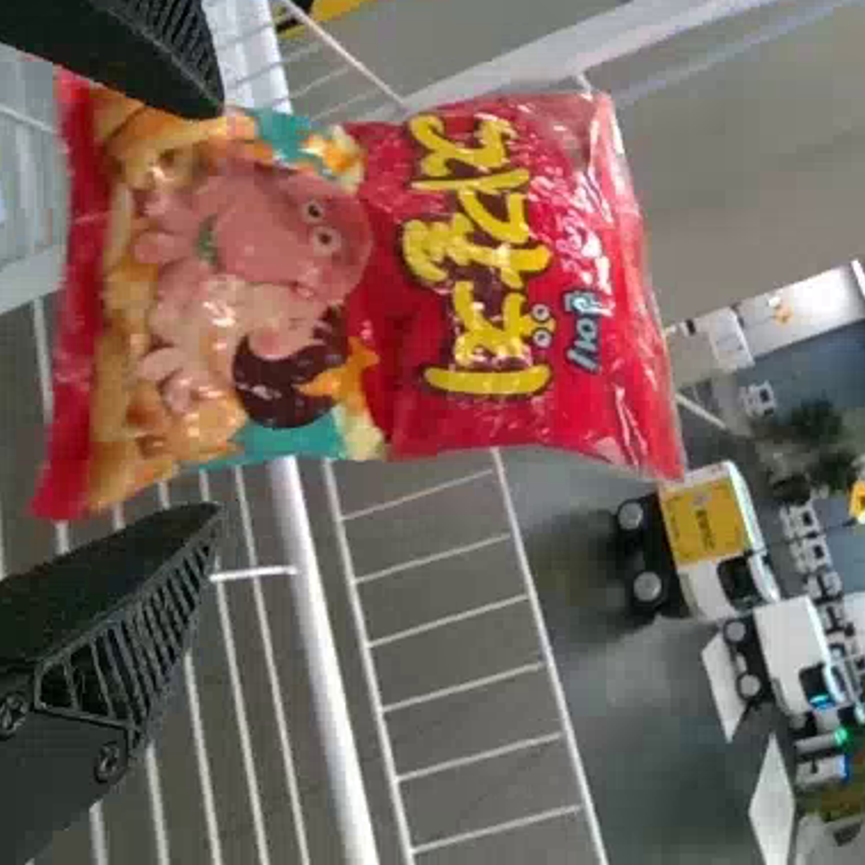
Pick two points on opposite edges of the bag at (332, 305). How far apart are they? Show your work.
Physical span ≈ 22.0 cm
Opposite edges: (63, 296), (657, 317)
Apparent span = √((657 - 63)² + (317 - 296)²) = 594 px
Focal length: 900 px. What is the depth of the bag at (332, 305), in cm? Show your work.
Depth = focal length × physical span / apparent span = 900 × 22.0 / 594 = 33.3 cm
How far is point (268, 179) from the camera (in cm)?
31.1
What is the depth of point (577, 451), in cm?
32.5
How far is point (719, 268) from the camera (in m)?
1.842
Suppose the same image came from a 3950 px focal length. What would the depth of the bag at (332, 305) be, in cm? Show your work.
Depth = focal length × physical span / apparent span = 3950 × 22.0 / 594 = 146.3 cm
